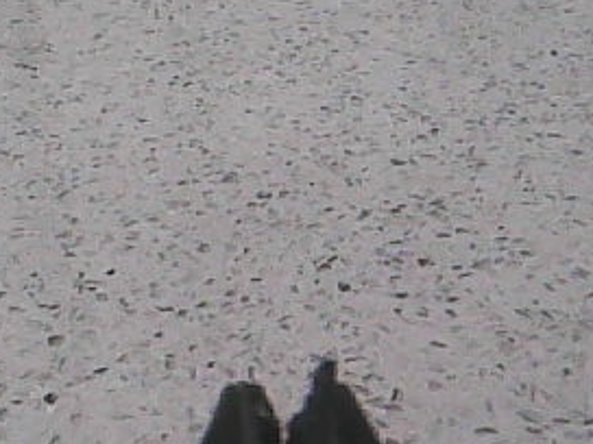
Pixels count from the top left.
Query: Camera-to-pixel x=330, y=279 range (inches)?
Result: 8.1 inches
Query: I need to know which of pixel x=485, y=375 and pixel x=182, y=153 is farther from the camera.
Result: Pixel x=182, y=153
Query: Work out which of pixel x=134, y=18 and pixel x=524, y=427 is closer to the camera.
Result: Pixel x=524, y=427
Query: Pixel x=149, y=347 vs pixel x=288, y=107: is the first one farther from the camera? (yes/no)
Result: No
